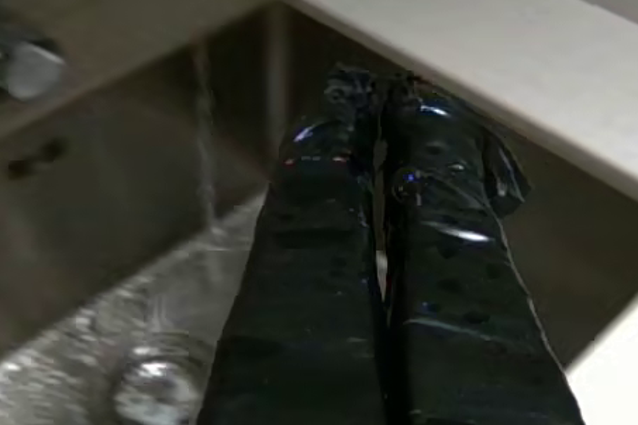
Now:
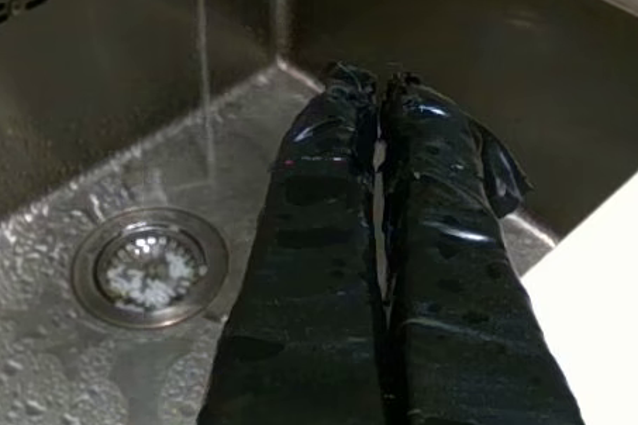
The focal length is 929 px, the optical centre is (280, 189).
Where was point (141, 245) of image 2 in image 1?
[150, 369]
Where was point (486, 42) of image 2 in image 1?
hidden
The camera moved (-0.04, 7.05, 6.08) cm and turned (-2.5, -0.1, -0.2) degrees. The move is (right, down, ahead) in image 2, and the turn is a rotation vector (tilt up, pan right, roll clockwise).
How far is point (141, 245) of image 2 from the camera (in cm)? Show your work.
In image 1: (150, 369)
Lens distortion: small
Corrected for the turn = (150, 369) rotated by (2.5, 0.1, 0.2) degrees = (152, 327)
Shift in y = 327 - 245 = 82 px
Pixels from centre = 327 - 189 = 138 px
Depth = (focal length * move down - pixels from centre * move ahead) / shift = (929 * 7.05 - 138 * 6.08) / 82 = (6549.45 - 839.04) / 82 = 5710.41 / 82 = 69.6 cm
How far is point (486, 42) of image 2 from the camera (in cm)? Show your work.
In image 1: hidden, so can't triangulate
Estimated depth ~ 65.4 cm
